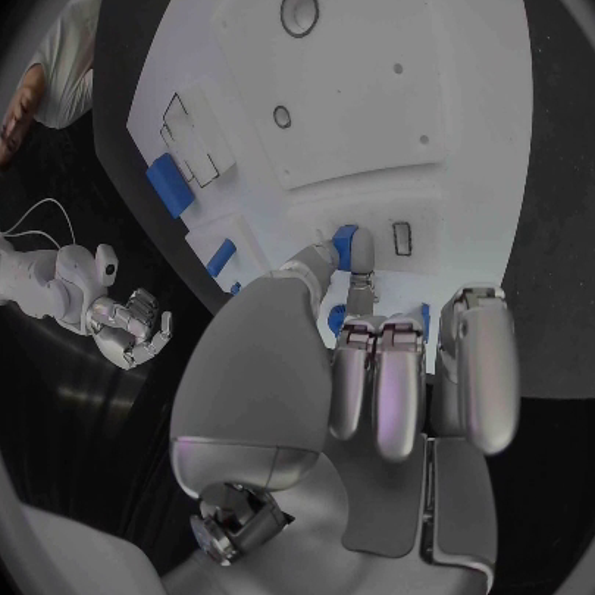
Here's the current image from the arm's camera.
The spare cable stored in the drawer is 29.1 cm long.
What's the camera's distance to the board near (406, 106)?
2.7 inches.
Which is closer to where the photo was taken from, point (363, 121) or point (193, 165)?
Point (363, 121).
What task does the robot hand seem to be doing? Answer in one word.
Assembly
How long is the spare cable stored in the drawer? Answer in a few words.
29.1 cm
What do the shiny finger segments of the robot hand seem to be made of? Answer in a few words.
Silvery metal
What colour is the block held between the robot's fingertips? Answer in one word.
Blue
